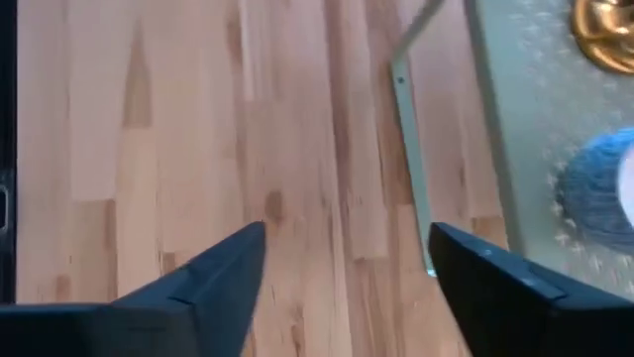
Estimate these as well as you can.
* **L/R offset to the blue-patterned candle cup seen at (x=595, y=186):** 5 inches to the right
